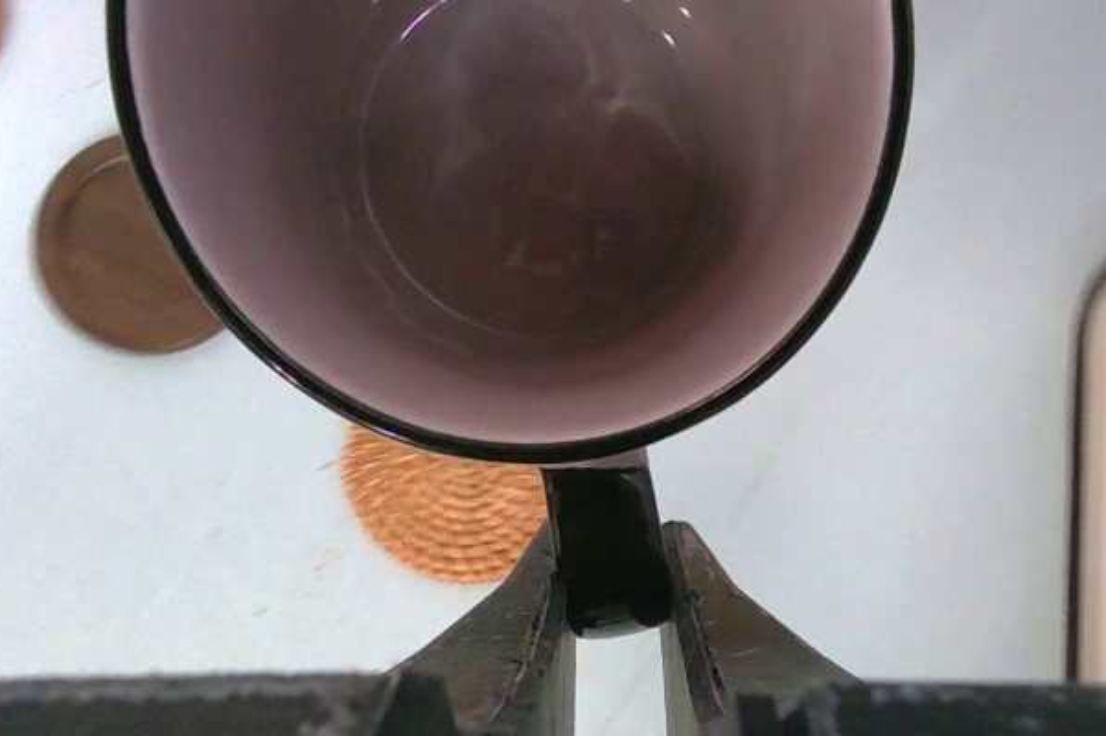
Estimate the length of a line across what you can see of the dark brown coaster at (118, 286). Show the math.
Physical size ≈ 8.2 cm
Opposite edges: (61, 172), (157, 352)
Size in pixels = √((157 - 61)² + (352 - 172)²) = 204 px
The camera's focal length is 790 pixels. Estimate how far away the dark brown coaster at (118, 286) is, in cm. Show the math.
Depth = focal length × physical size / size in pixels = 790 × 8.2 / 204 = 31.8 cm
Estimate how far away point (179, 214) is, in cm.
9.1
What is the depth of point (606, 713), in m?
0.312
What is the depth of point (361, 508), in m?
0.311
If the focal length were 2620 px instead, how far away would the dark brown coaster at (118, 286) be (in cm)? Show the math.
Depth = focal length × physical size / size in pixels = 2620 × 8.2 / 204 = 105.3 cm
